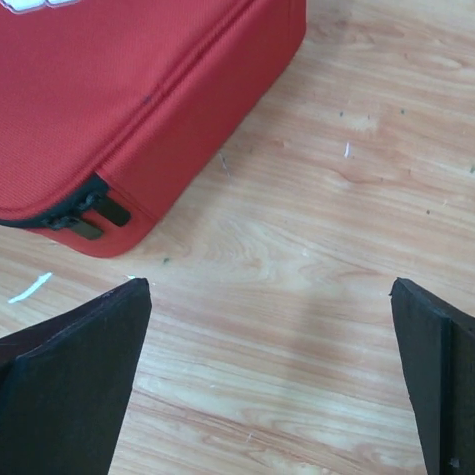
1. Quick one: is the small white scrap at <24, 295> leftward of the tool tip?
yep
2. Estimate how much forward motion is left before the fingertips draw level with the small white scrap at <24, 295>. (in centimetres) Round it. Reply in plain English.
The gripper's remaining advance to be level with the small white scrap at <24, 295> is 8 centimetres.
